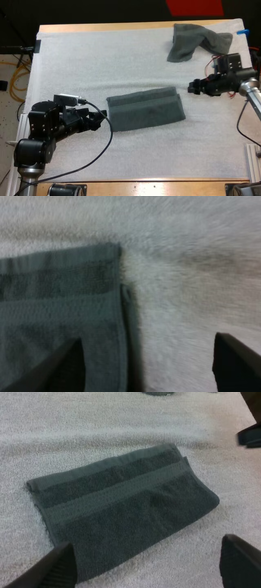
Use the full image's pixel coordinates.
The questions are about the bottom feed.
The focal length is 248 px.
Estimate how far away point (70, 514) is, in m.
0.343
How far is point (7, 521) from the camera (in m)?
0.305
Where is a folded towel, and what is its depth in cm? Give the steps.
Pixel: (122, 510)
Edge pixels: (107, 458), (148, 547)
Span in pixels = sqrt((148 - 107)^2 + (547 - 458)^2) = 98 px
Actual span ≈ 15.5 cm
Depth = focal length * actual span / span in pixels = 248 * 15.5 / 98 = 39.2 cm
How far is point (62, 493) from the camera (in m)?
0.348
